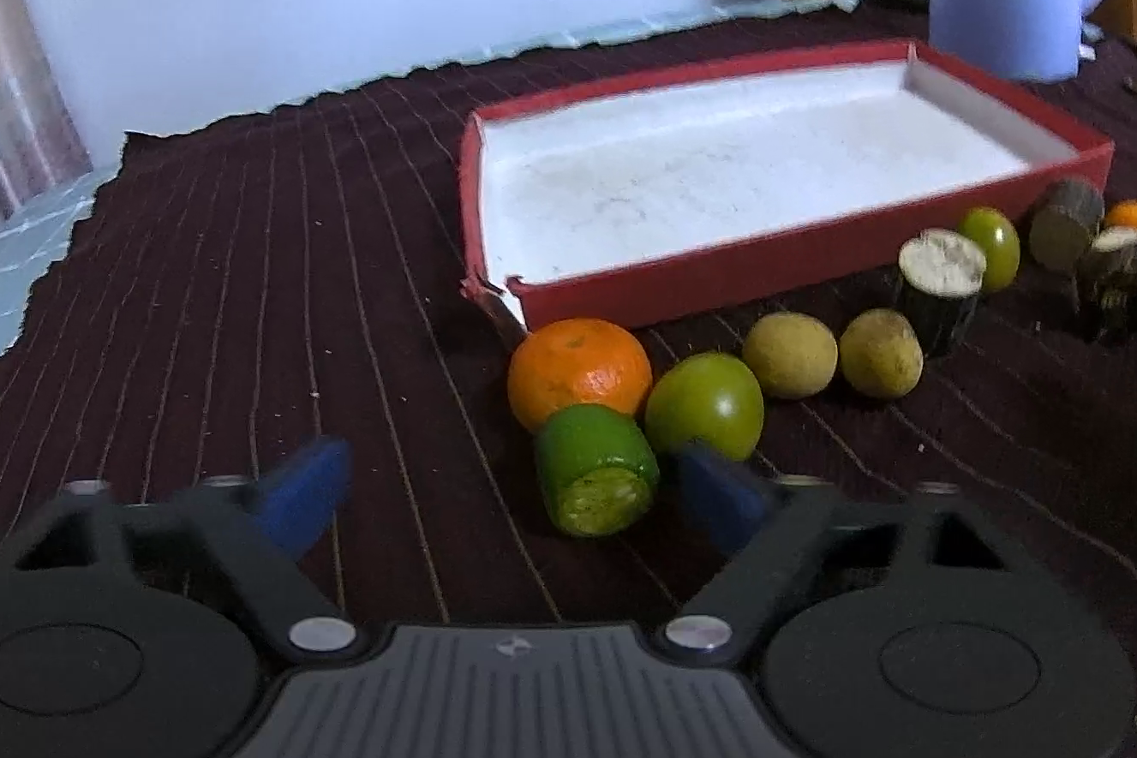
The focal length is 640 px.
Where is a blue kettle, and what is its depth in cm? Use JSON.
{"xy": [1011, 2], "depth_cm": 34.8}
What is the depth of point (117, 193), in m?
0.533
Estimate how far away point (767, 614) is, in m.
0.062
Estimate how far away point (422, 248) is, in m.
0.314
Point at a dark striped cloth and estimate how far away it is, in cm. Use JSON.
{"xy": [254, 291], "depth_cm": 31.3}
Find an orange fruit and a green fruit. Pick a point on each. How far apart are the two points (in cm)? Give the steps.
Orange fruit: at (572, 361), depth ≈ 18.3 cm
Green fruit: at (711, 400), depth ≈ 16.3 cm
Difference across the image ≈ 3.6 cm
Depth difference = 18.3 - 16.3 = 2.0 cm
Total distance = √(difference across the image² + depth difference²) = √(3.6² + 2.0²) = 4.1 cm
